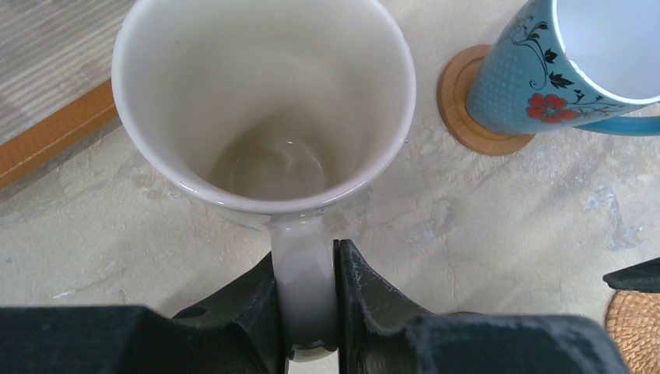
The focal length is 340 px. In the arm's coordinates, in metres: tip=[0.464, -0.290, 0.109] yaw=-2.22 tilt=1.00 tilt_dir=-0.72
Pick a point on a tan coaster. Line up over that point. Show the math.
Tan coaster: pixel (633, 311)
Going straight down, the gripper lands at: (307, 246)
Offset right in the image: about 0.256 m
Offset up in the image: about -0.048 m
Image right, in the arm's axes = (cos(yaw), sin(yaw)) = (cos(-2.22), sin(-2.22)) = (-0.605, -0.797)
Image up, in the arm's axes = (-sin(yaw), cos(yaw)) = (0.797, -0.605)
Move = offset right * image right + offset up * image up = 0.256 * (-0.605, -0.797) + (-0.048) * (0.797, -0.605) = (-0.193, -0.175) m
Goal = tip + move = (0.464, -0.290) + (-0.193, -0.175) = (0.271, -0.465) m
Distance to move = sqrt((-0.193)^2 + (-0.175)^2) = 0.261 m
Lined up already (within 0.02 m)? 0.261 >= 0.02, so no
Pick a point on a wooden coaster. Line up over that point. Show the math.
Wooden coaster: pixel (493, 144)
Going straight down, the gripper lands at: (307, 246)
Offset right in the image: about 0.141 m
Offset up in the image: about 0.079 m
Image right, in the arm's axes = (cos(yaw), sin(yaw)) = (cos(-2.22), sin(-2.22)) = (-0.605, -0.797)
Image up, in the arm's axes = (-sin(yaw), cos(yaw)) = (0.797, -0.605)
Move = offset right * image right + offset up * image up = 0.141 * (-0.605, -0.797) + 0.079 * (0.797, -0.605) = (-0.022, -0.160) m
Goal = tip + move = (0.464, -0.290) + (-0.022, -0.160) = (0.442, -0.450) m
Distance to move = sqrt((-0.022)^2 + (-0.160)^2) = 0.162 m
Lined up already (within 0.02 m)? 0.162 >= 0.02, so no
